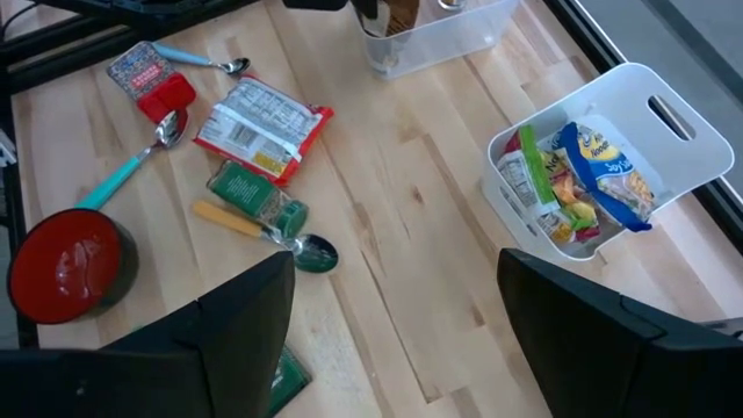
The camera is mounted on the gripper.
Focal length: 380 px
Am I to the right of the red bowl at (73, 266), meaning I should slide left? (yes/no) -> yes
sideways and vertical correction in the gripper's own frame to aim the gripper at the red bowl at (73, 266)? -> The in-plane displacement from the gripper axis to the red bowl at (73, 266) amounts to 12.6 inches to the left and 5.6 inches down.
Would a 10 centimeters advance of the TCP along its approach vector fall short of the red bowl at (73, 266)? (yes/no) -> yes
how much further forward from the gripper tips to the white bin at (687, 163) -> Around 10.7 inches to go.
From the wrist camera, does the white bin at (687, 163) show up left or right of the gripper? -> Right, I think.
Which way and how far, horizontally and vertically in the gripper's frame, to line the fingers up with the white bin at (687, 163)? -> The gripper should go 12.2 inches to the right and 1.4 inches down.
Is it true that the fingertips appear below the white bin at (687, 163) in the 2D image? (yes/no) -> Yes.
